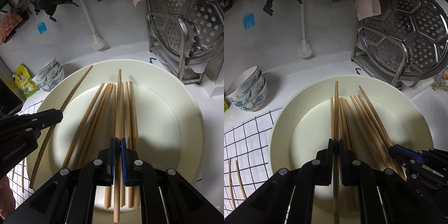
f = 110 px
> Which is the closer of the two, point (63, 91) or point (28, 125)?
Point (28, 125).
> Is it point (90, 87) or the wide cream basin @ (192, 106) that's closer to the camera?
The wide cream basin @ (192, 106).
> Next: point (164, 157) or point (200, 78), which is closer to the camera?
Point (164, 157).
